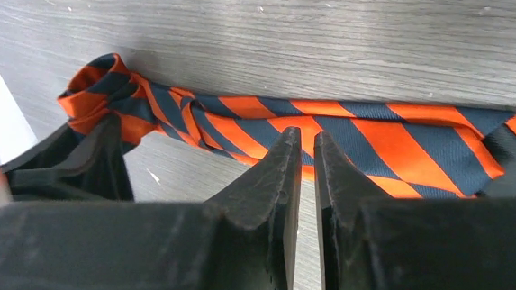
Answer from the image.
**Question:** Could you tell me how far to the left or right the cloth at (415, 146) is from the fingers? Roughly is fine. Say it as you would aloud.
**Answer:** right by five centimetres

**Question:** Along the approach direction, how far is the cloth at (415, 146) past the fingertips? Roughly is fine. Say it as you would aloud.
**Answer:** two centimetres

